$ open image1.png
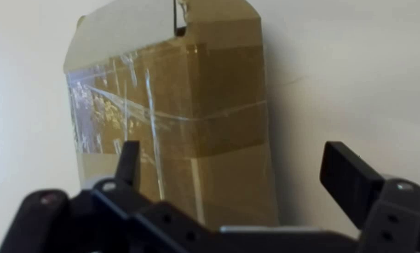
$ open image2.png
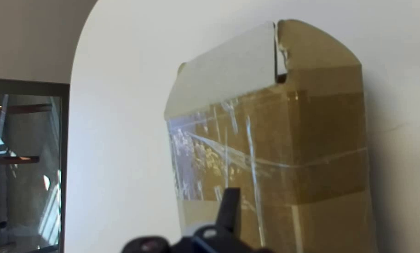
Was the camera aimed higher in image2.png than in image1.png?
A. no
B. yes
B
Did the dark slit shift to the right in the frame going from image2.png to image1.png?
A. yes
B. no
B
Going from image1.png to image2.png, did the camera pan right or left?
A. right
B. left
B
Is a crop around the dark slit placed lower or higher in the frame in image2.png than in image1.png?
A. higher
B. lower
B
